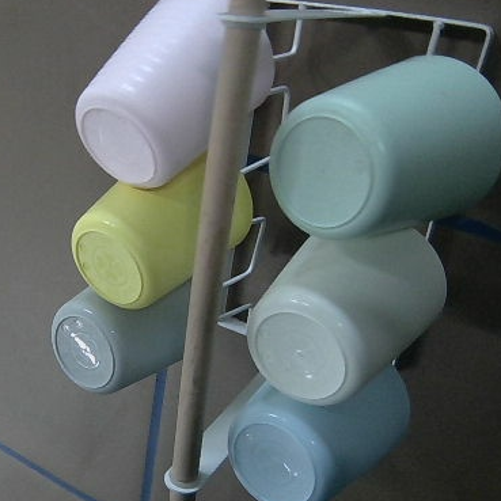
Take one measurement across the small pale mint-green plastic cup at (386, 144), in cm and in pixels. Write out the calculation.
True span ~ 6.2 cm
Endpoints: (366, 76), (410, 225)
Apparent span = sqrt((410 - 366)**2 + (225 - 76)**2) = 155 px
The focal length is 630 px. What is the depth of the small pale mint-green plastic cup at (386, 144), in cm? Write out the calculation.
Depth = focal length * true span / apparent span = 630 * 6.2 / 155 = 25.2 cm
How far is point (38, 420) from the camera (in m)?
0.67
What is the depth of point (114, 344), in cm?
33.8
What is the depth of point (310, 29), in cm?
38.3
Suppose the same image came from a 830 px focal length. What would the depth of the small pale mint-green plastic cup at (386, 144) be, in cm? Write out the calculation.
Depth = focal length * true span / apparent span = 830 * 6.2 / 155 = 33.2 cm
